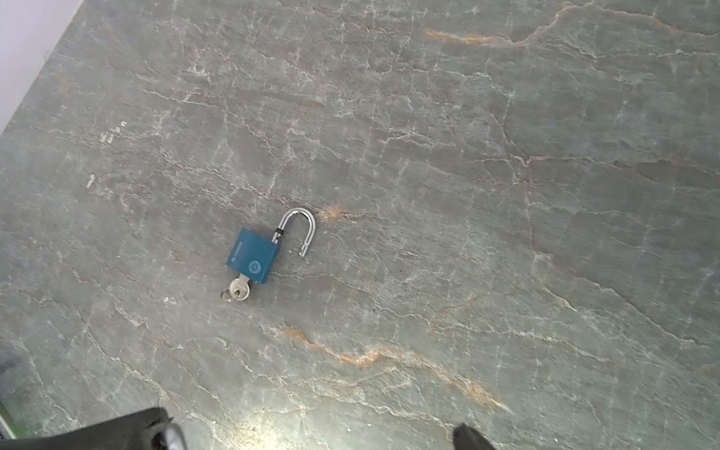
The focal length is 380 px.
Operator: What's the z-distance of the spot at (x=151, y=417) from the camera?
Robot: 11.3 centimeters
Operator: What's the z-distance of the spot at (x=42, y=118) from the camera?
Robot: 39.8 centimeters
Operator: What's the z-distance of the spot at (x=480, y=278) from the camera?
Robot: 29.7 centimeters
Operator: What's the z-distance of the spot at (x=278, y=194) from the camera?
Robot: 33.3 centimeters
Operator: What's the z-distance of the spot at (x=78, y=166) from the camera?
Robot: 37.5 centimeters
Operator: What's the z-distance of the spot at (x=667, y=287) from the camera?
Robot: 28.1 centimeters
